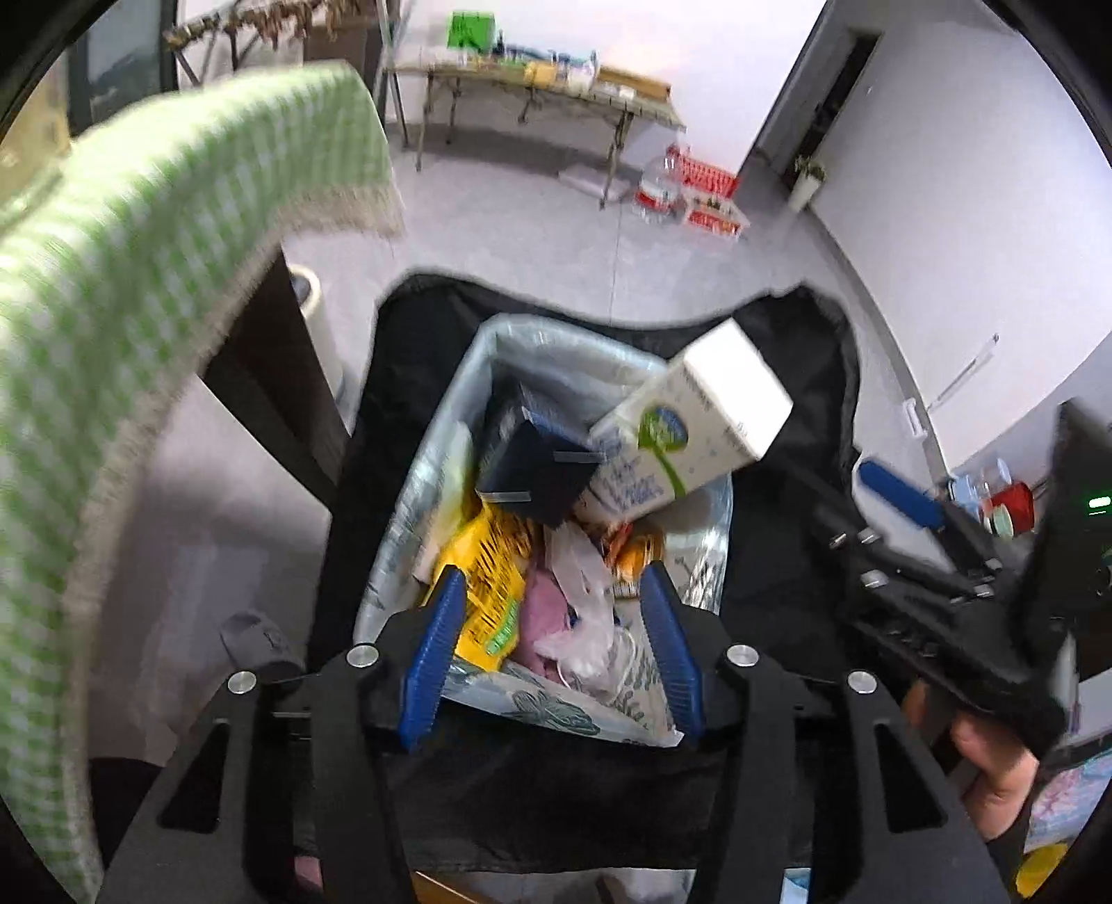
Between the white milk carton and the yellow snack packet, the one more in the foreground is the white milk carton.
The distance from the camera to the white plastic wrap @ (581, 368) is 0.33 meters.
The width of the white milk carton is 0.07 meters.
